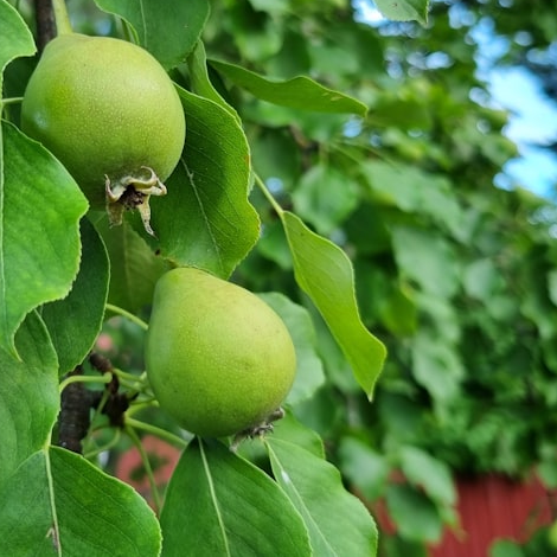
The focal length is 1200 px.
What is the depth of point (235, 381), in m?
0.323
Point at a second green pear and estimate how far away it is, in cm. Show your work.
Pixel: (216, 354)
Opposite edges: (171, 270), (254, 427)
Size in the image = √((254 - 171)² + (427 - 270)²) = 178 px
Physical size ≈ 4.9 cm
Depth = focal length · physical size / size in the image = 1200 · 4.9 / 178 = 33.0 cm
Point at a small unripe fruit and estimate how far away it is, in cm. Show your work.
Pixel: (107, 119)
Opposite edges: (55, 40), (157, 194)
Size in the image = √((157 - 55)² + (194 - 40)²) = 185 px
Physical size ≈ 4.7 cm
Depth = focal length · physical size / size in the image = 1200 · 4.7 / 185 = 30.5 cm
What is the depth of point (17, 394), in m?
0.315
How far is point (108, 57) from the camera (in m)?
0.311
